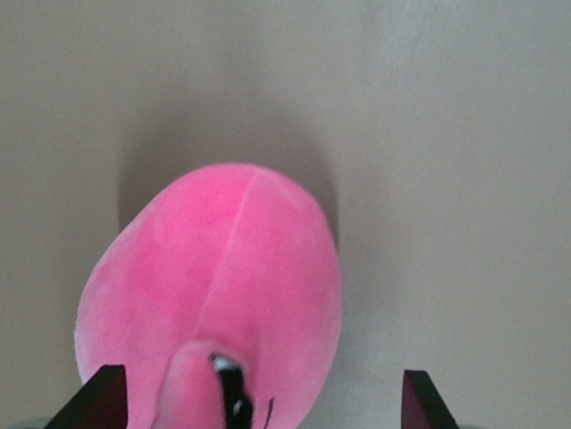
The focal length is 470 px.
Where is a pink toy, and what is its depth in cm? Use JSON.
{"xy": [214, 300], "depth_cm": 18.9}
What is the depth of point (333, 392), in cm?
33.2
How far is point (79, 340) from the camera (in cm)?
21.8
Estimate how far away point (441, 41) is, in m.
0.262
